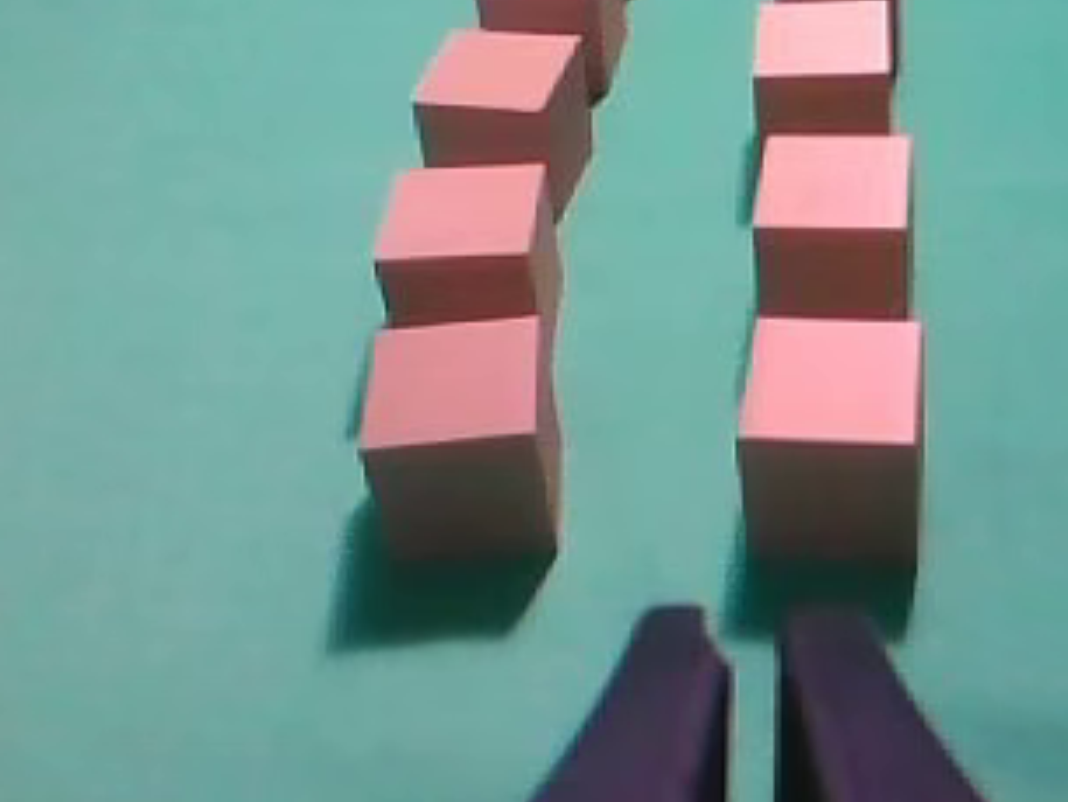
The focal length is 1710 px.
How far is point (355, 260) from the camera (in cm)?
36.3
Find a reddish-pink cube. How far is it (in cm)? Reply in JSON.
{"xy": [502, 96], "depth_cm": 36.6}
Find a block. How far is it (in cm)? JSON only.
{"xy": [835, 386], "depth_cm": 28.5}
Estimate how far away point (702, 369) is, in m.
0.331
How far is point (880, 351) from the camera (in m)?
0.291
